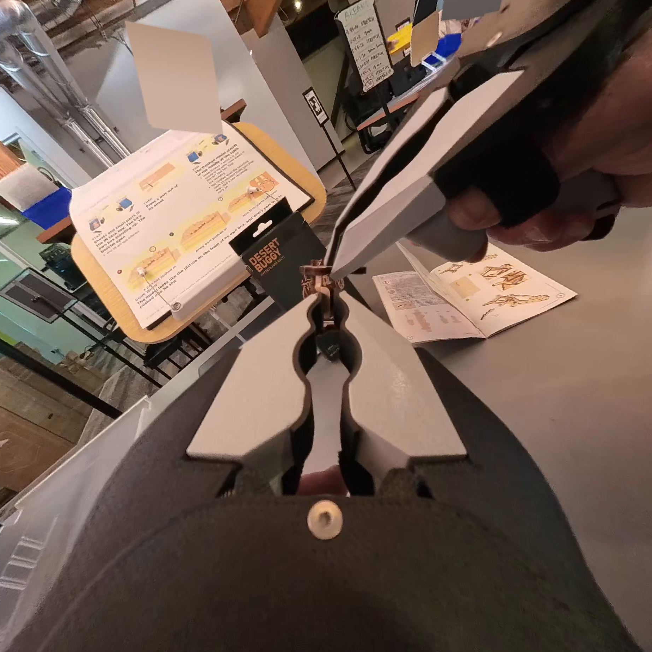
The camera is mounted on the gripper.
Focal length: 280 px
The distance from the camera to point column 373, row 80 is 1470 mm.
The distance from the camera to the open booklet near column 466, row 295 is 347 mm.
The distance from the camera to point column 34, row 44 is 2146 mm.
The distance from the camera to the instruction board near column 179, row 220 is 410 mm.
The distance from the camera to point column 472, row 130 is 98 mm.
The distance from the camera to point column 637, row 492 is 164 mm.
